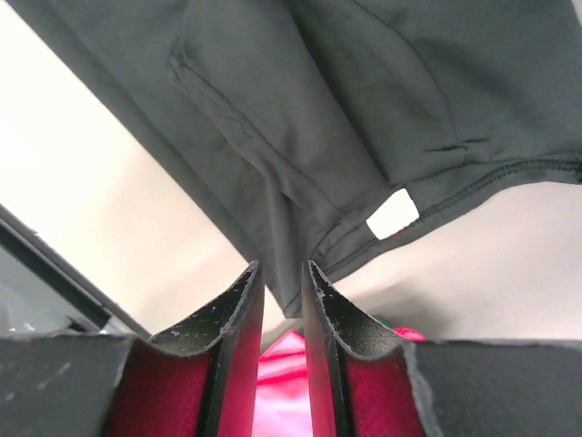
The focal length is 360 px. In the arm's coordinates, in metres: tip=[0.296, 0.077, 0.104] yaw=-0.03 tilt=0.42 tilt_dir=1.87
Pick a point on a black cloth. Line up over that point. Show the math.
Black cloth: pixel (289, 113)
Going straight down, the gripper lands at: (303, 193)
Offset right in the image ≈ -0.009 m
Offset up in the image ≈ 0.047 m
Image right, in the arm's axes = (cos(yaw), sin(yaw)) = (cos(-0.03), sin(-0.03)) = (1.000, -0.030)
Image up, in the arm's axes = (-sin(yaw), cos(yaw)) = (0.030, 1.000)
Move = offset right × image right + offset up × image up = -0.009 × (1.000, -0.030) + 0.047 × (0.030, 1.000) = (-0.008, 0.047) m
New position = tip + move = (0.296, 0.077) + (-0.008, 0.047) = (0.288, 0.124) m
Distance to move = √((-0.008)² + 0.047²) = 0.048 m
Already lined up (within 0.02 m)? 0.048 ≥ 0.02, so no
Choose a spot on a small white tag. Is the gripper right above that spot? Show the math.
Small white tag: pixel (396, 213)
Going straight down, the gripper lands at: (303, 193)
Offset right in the image ≈ 0.060 m
Offset up in the image ≈ -0.013 m
Image right, in the arm's axes = (cos(yaw), sin(yaw)) = (cos(-0.03), sin(-0.03)) = (1.000, -0.030)
Image up, in the arm's axes = (-sin(yaw), cos(yaw)) = (0.030, 1.000)
Move = offset right × image right + offset up × image up = 0.060 × (1.000, -0.030) + (-0.013) × (0.030, 1.000) = (0.060, -0.015) m
New position = tip + move = (0.296, 0.077) + (0.060, -0.015) = (0.356, 0.062) m
Distance to move = √(0.060² + (-0.015)²) = 0.062 m
Lined up (within 0.02 m)? 0.062 ≥ 0.02, so no
